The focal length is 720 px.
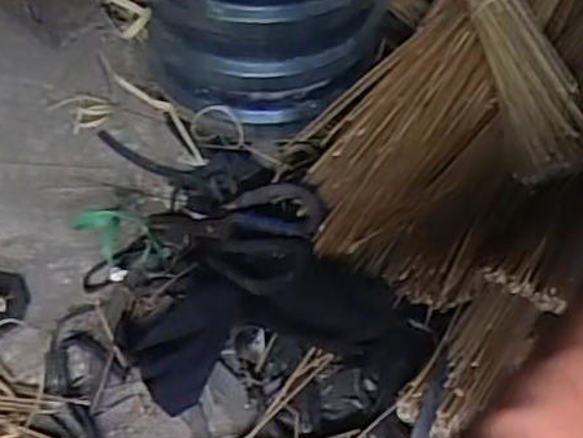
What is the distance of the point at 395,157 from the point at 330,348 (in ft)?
0.632

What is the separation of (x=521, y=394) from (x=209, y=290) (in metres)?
0.390

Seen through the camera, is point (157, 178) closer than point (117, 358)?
No

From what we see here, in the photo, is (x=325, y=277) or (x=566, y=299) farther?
(x=325, y=277)

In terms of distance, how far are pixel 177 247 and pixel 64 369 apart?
0.531ft

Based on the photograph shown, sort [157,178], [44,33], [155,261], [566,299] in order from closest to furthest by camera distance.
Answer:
[566,299] → [155,261] → [157,178] → [44,33]

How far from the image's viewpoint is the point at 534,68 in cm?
62.6

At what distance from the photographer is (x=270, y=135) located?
2.549ft

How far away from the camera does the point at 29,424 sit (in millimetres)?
610

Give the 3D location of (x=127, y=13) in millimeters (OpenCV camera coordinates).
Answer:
(-201, -251, 881)

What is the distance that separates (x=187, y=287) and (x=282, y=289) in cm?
9.6

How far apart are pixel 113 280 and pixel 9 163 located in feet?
0.651

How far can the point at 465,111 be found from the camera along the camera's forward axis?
0.695 meters

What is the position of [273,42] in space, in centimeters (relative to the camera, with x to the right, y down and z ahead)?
(-1.8, -16.5, 67.9)

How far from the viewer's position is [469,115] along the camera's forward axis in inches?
27.30

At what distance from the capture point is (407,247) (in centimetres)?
64.2

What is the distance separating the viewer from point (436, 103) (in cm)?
70.2

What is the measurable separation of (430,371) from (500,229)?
0.462 feet

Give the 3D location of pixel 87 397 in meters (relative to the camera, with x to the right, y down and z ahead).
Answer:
(-0.184, 0.160, 0.638)

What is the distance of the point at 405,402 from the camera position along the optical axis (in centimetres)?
59.7

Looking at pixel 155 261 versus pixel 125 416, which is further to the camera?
pixel 155 261

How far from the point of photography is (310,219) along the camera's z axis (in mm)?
686

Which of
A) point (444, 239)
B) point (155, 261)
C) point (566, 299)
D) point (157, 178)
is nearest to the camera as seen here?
point (566, 299)
